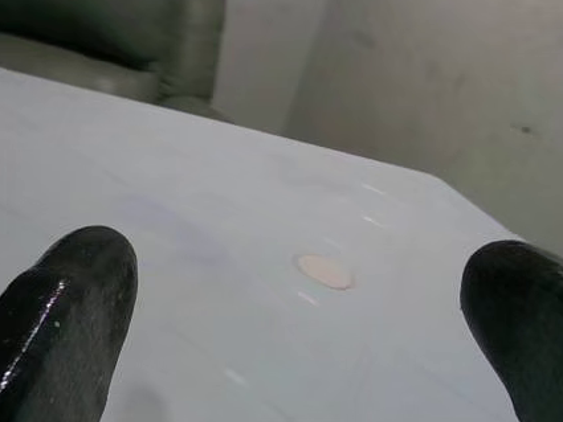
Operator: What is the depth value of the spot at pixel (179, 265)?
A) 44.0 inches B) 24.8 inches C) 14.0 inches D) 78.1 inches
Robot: C
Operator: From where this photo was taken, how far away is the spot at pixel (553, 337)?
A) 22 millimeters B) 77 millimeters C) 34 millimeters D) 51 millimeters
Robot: B
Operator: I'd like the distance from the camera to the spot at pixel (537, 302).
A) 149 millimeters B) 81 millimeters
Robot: B
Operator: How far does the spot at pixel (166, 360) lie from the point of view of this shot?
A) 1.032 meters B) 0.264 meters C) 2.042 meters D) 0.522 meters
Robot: B
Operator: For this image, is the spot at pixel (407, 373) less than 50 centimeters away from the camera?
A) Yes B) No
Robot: A
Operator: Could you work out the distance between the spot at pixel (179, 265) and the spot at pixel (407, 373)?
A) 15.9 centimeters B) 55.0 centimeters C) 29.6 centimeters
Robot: A
